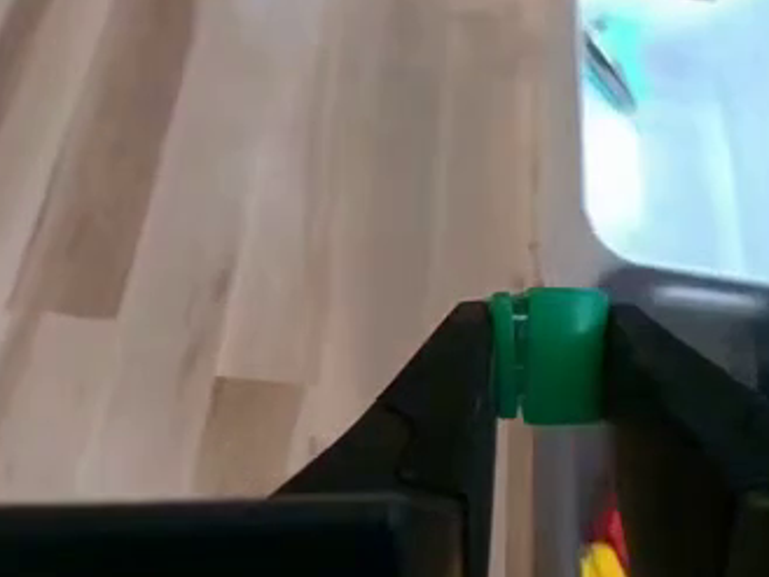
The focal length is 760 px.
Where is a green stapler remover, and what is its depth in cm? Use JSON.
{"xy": [545, 356], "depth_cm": 9.4}
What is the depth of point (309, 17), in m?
0.42
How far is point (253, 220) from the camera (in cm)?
36.1
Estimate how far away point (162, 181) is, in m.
0.36
